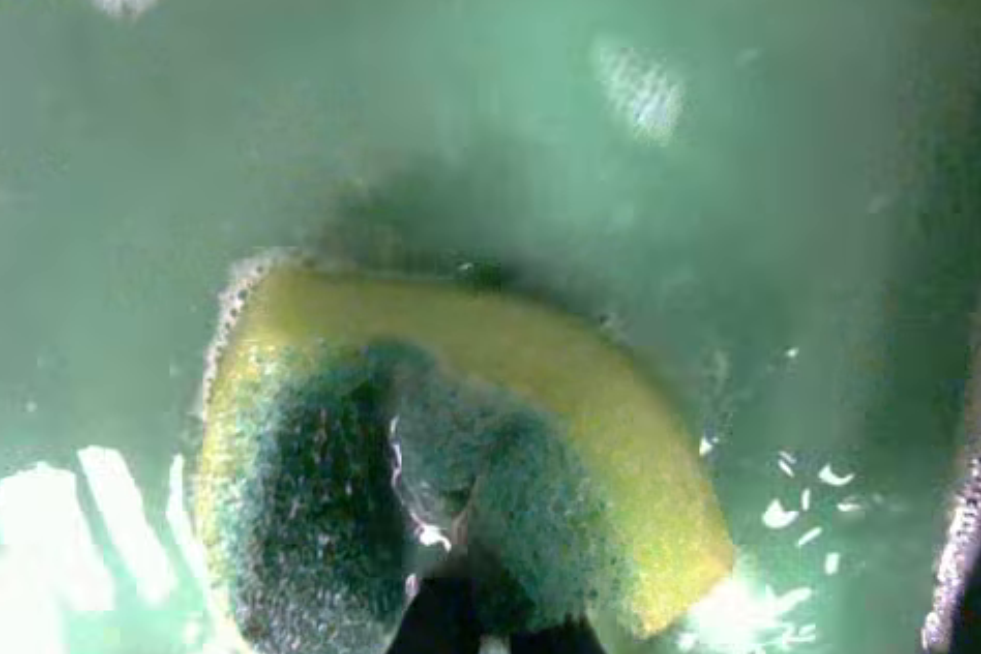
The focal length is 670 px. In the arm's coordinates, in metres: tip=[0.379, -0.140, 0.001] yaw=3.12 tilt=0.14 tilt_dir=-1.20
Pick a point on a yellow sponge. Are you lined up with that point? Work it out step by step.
Yellow sponge: at (458, 464)
Where the gripper would land: (501, 528)
Offset right in the picture ~ -0.004 m
Offset up in the picture ~ 0.019 m
Picture right, in the arm's axes = (cos(yaw), sin(yaw)) = (cos(3.12), sin(3.12)) = (-1.000, 0.022)
Picture up, in the arm's axes = (-sin(yaw), cos(yaw)) = (-0.022, -1.000)
Move = offset right * picture right + offset up * picture up = -0.004 * (-1.000, 0.022) + 0.019 * (-0.022, -1.000) = (0.004, -0.019) m
Goal = tip + move = (0.379, -0.140) + (0.004, -0.019) = (0.383, -0.159) m
Distance to move = sqrt(0.004**2 + (-0.019)**2) = 0.019 m
Lined up (within 0.02 m)? 0.019 < 0.02, so yes
